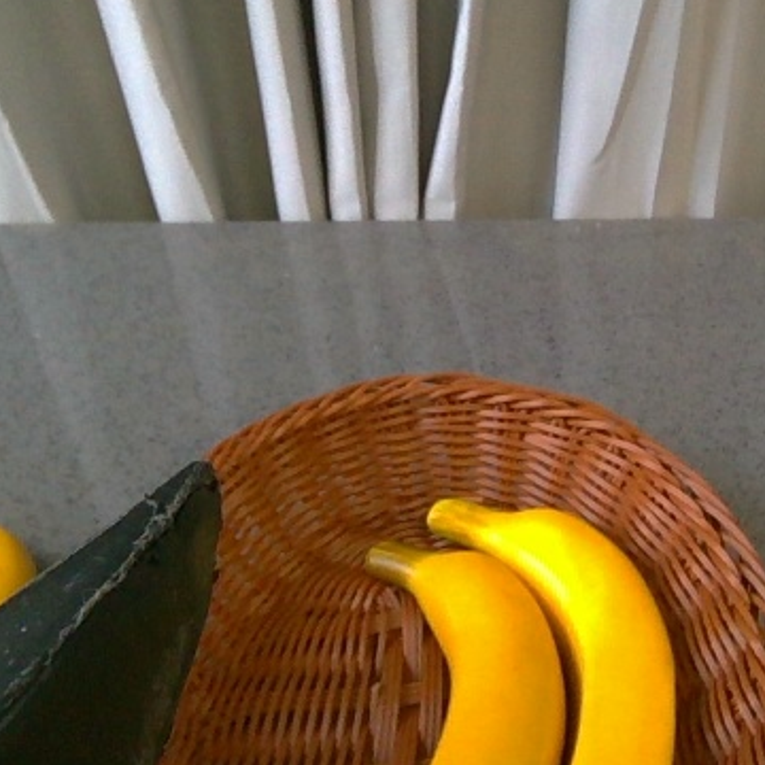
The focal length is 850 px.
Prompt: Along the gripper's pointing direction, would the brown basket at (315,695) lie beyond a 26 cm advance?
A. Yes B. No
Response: B

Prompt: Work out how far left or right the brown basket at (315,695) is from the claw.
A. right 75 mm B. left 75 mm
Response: B

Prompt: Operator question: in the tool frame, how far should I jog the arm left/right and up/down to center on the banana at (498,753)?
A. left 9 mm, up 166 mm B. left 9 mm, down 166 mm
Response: B

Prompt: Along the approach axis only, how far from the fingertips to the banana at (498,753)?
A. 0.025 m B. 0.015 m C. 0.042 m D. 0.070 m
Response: D

